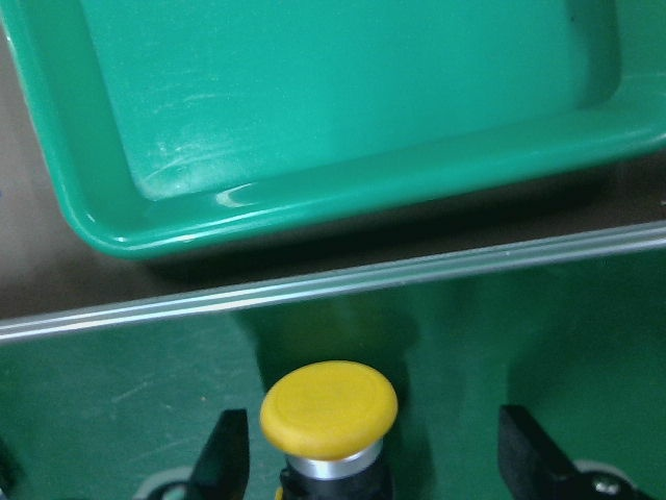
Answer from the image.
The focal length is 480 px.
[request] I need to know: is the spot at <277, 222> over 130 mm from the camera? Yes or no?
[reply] yes
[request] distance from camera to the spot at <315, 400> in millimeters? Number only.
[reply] 142
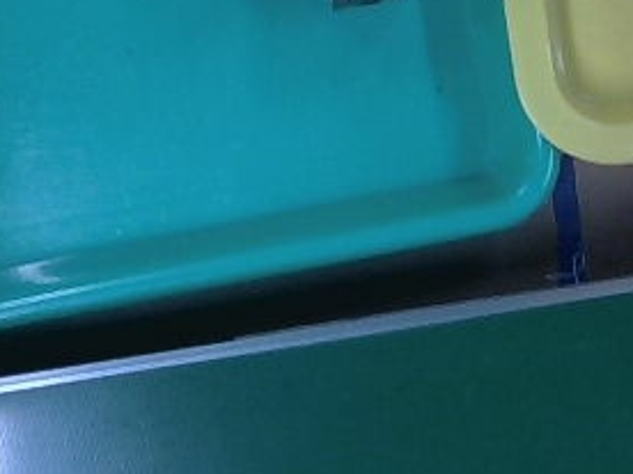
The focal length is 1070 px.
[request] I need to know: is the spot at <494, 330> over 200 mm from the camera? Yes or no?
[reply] yes
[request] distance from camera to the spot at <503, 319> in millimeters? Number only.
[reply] 342
